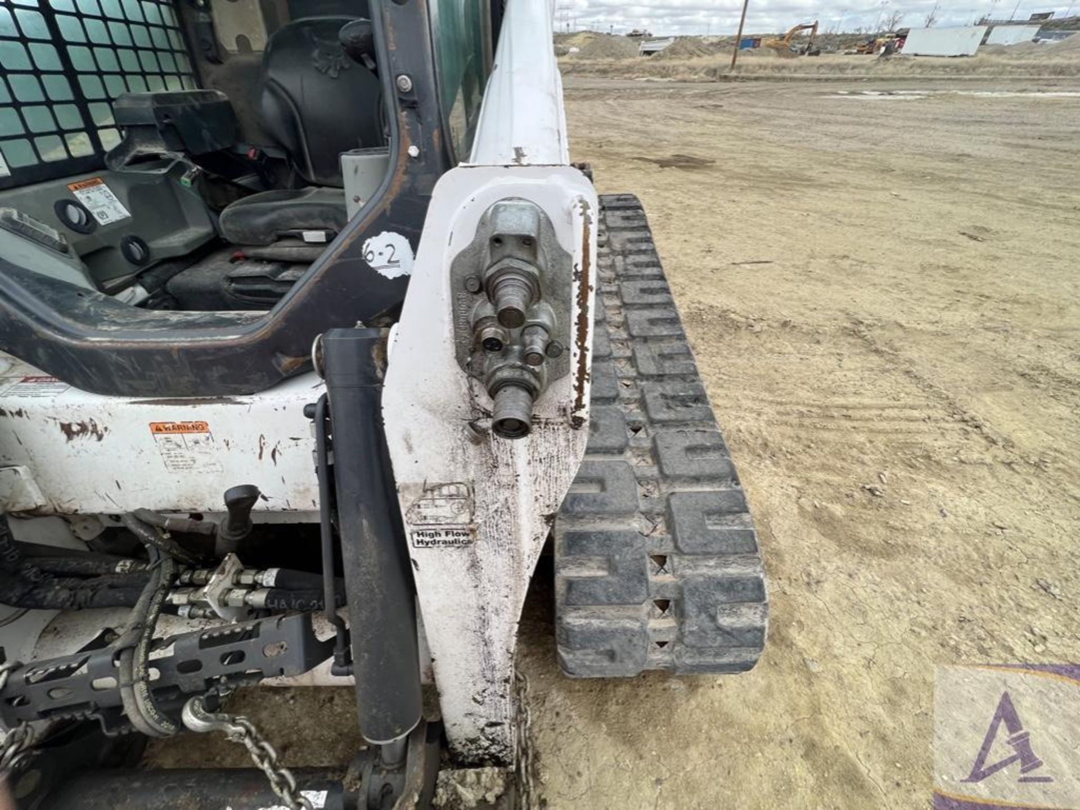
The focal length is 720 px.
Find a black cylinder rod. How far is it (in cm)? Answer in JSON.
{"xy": [372, 540], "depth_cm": 108.1}
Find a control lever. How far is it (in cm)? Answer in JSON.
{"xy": [235, 517], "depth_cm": 119.6}
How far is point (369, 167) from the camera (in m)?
1.313
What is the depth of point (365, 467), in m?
1.044
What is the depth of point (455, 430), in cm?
96.6
